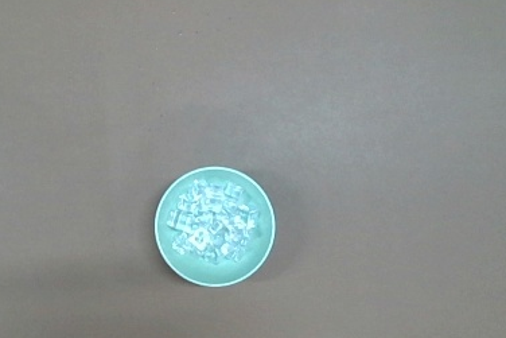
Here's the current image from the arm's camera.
From the lens, the bowl is about 0.594 m away.
The bowl is roughly 0.138 m across.
